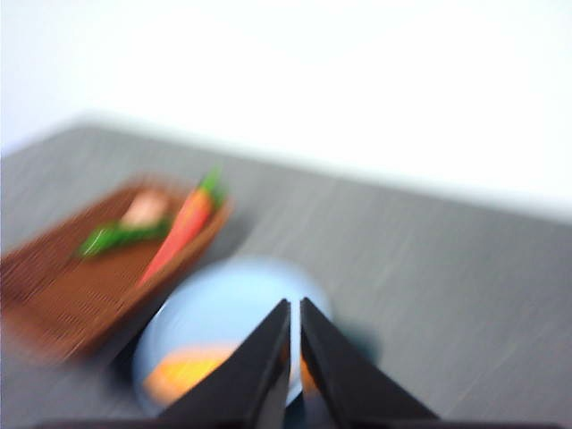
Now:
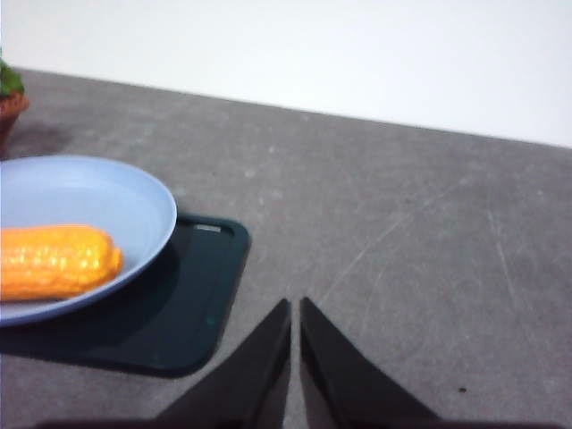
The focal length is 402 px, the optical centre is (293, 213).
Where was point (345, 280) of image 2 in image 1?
[461, 401]
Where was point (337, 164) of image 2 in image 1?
[468, 264]
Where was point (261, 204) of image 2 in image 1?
[395, 307]
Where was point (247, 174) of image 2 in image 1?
[385, 271]
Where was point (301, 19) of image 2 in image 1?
[445, 117]
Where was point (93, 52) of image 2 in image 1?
[267, 137]
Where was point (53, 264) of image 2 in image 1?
hidden
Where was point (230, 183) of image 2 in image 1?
[370, 281]
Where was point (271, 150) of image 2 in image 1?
[407, 242]
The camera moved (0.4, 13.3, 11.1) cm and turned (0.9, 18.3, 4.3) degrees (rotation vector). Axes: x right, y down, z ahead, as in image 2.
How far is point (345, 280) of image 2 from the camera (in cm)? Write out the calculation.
Match in image 1: (461, 401)
Lens distortion: small
With the camera's turn undone = (461, 401) rotated by (-0.9, -18.3, -4.3) degrees = (337, 386)
Parallax in y = 386 - 280 = 106 px
Pixels from centre = 386 - 213 = 173 px
Depth = (focal length * move down - pixels from centre * move ahead) / parallax = (402 * 13.3 - 173 * 11.1) / 106 = (5346.6 - 1920.3) / 106 = 3426.3 / 106 = 32.3 cm
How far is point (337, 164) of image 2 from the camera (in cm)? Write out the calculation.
Match in image 1: (468, 264)
Lens distortion: small
With the camera's turn undone = (468, 264) rotated by (-0.9, -18.3, -4.3) degrees = (333, 258)
Parallax in y = 258 - 164 = 94 px
Pixels from centre = 258 - 213 = 45 px
Depth = (focal length * move down - pixels from centre * move ahead) / parallax = (402 * 13.3 - 45 * 11.1) / 94 = (5346.6 - 499.5) / 94 = 4847.1 / 94 = 51.6 cm
